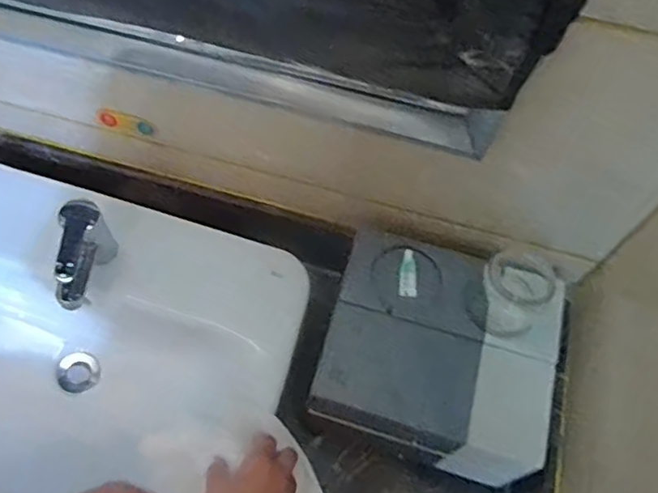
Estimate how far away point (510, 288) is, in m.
0.71
